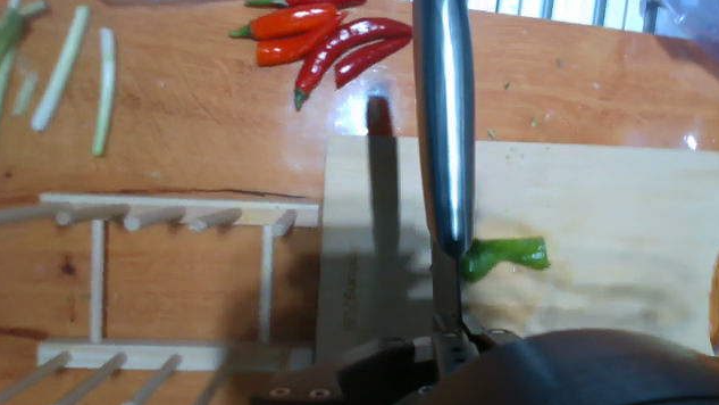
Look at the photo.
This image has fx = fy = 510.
Prompt: What's the camera's distance to the spot at (x=125, y=105)?
Response: Estimated at 0.413 m.

Prompt: How far from the camera would you say the spot at (x=255, y=127) is?
Response: It's about 0.419 m away.

Prompt: Need depth of the spot at (x=337, y=218) from the camera.
Response: It's roughly 0.407 m from the lens.

